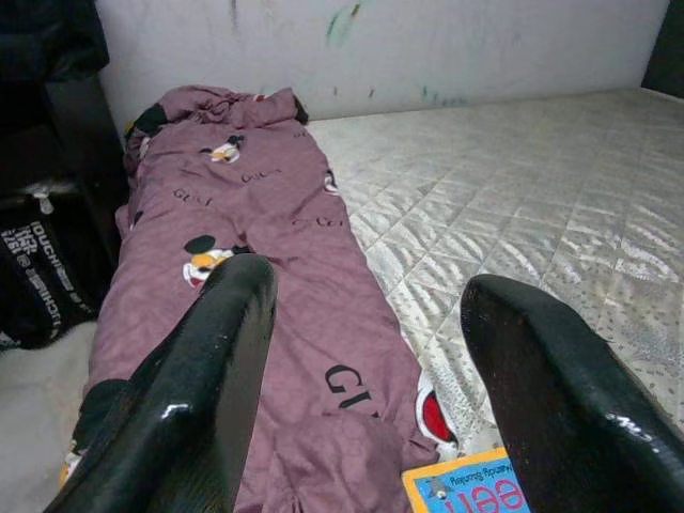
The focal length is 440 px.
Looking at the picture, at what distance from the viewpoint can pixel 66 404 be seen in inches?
38.51

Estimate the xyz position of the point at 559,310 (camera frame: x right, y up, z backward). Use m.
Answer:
(0.037, -0.010, -0.074)

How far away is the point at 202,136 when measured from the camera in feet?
3.740

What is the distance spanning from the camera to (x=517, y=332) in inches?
3.01

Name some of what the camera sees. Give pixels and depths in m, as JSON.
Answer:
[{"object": "black bag", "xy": [42, 268], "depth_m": 1.063}]

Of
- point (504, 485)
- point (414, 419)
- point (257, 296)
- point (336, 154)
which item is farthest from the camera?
point (336, 154)

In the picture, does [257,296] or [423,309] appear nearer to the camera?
[257,296]

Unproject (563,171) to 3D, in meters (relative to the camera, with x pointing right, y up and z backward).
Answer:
(0.525, 0.198, -1.023)

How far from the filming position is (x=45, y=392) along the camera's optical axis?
39.67 inches

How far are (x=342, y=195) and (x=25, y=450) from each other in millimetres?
844

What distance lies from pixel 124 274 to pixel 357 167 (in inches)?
23.03

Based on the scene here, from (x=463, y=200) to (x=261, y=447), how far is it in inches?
25.98

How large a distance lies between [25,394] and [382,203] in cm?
92.7

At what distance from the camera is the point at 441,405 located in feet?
1.606

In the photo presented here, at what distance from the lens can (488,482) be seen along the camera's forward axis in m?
0.419

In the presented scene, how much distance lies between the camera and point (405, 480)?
416mm

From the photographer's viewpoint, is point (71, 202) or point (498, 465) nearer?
point (498, 465)

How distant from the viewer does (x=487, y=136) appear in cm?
123.6
